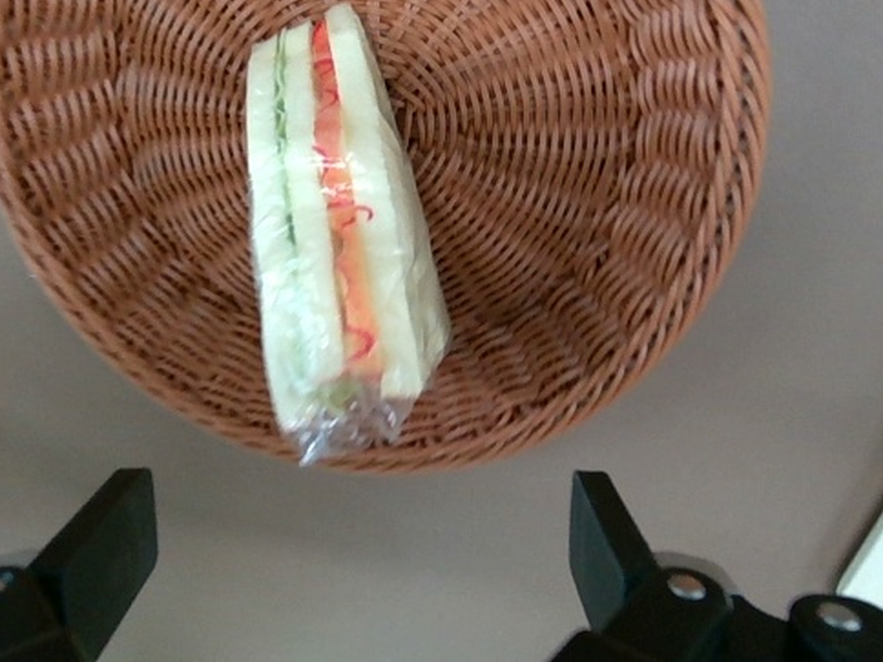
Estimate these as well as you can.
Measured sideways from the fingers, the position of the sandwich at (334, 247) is 1.5 cm left.
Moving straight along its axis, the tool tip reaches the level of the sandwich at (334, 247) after 7.2 cm.
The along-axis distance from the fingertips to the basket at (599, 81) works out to 13.9 cm.
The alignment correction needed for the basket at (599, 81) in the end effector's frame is 8.5 cm right and 10.0 cm up.
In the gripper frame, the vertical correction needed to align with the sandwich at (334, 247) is 4.3 cm up.
